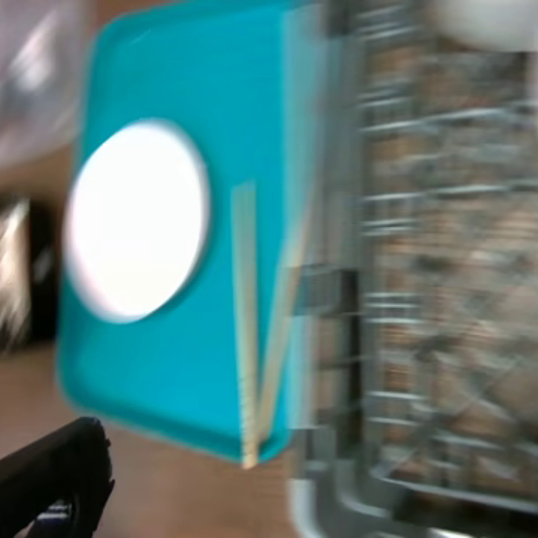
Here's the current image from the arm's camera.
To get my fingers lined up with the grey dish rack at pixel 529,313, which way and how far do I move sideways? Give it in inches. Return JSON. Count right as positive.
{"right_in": 4.9}
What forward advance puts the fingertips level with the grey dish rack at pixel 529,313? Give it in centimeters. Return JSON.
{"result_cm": 20.6}
